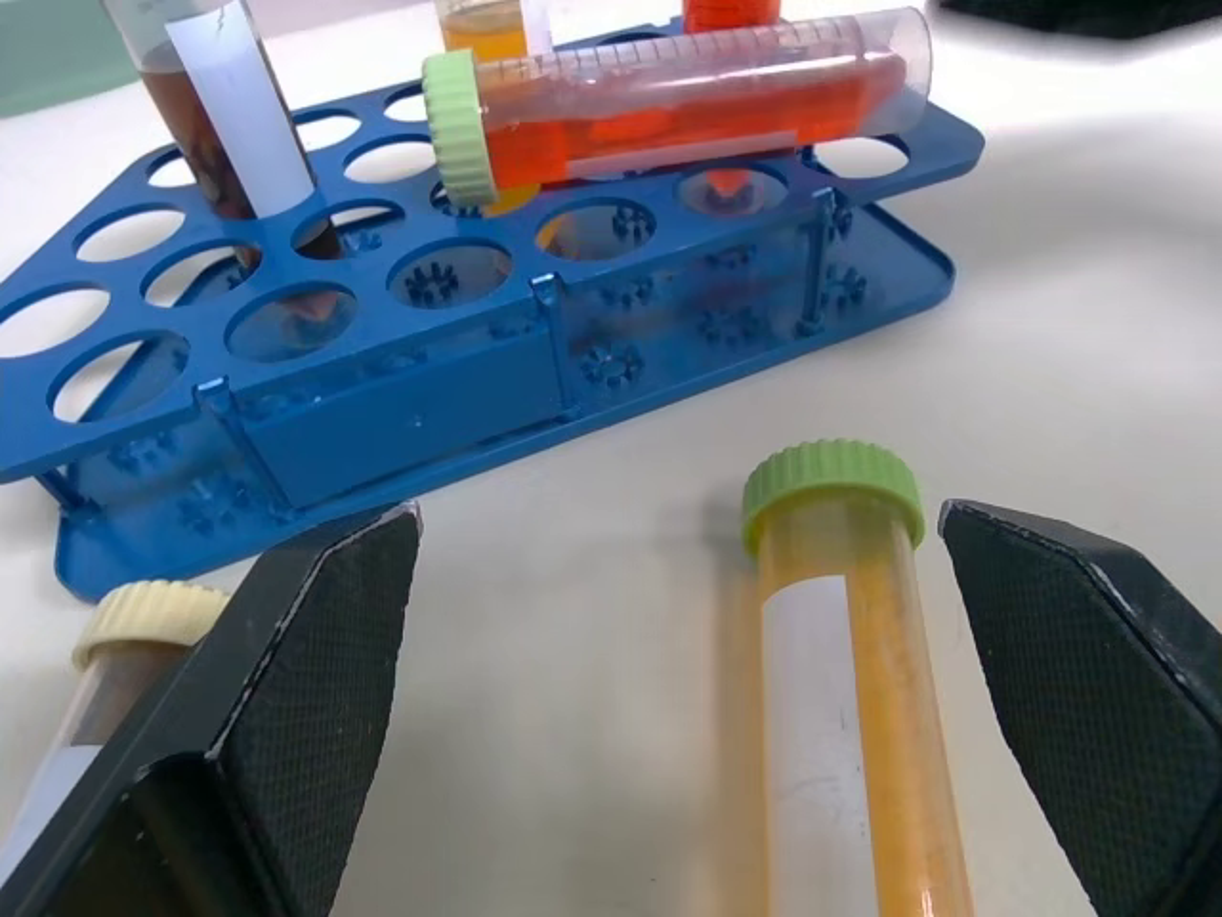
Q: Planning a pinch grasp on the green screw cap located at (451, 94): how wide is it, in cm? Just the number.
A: 1.2
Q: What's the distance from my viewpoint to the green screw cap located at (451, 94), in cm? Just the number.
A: 17.0
